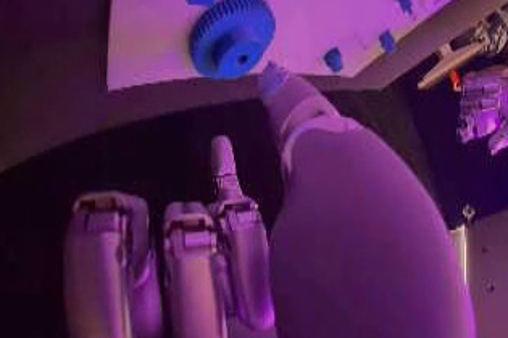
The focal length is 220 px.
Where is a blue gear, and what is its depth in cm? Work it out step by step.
Pixel: (231, 37)
Edges: (198, 70), (265, 3)
Size in pixels = √((265 - 198)² + (70 - 3)²) = 95 px
True size ≈ 5.5 cm
Distance = focal length · true size / size in pixels = 220 · 5.5 / 95 = 12.7 cm
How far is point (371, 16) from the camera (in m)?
0.21
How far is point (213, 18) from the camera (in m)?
0.11
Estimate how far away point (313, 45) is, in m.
0.22
